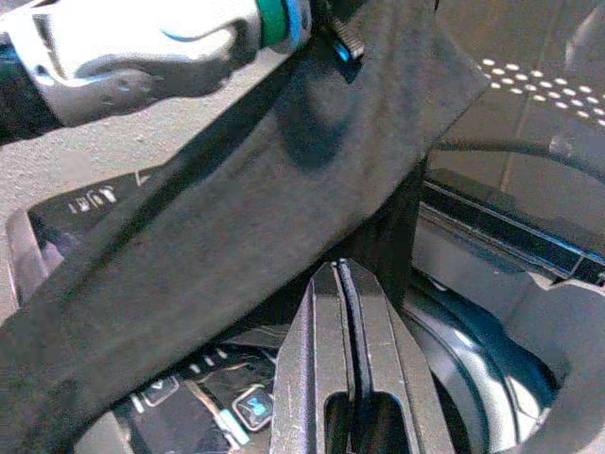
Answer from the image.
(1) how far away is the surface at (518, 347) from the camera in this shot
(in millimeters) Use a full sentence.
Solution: Along the camera's viewing axis, the surface at (518, 347) is 404mm out.
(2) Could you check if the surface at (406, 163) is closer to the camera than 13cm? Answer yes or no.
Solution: No
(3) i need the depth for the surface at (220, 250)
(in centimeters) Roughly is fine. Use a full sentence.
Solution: From where the picture was taken, the surface at (220, 250) is about 24cm away.
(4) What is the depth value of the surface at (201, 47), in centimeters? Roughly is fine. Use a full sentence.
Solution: From the lens, the surface at (201, 47) is about 19cm away.
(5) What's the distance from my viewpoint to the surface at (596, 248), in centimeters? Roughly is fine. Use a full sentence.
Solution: Looking through the camera, the surface at (596, 248) is about 35cm away.
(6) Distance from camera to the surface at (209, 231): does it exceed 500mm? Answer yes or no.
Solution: No
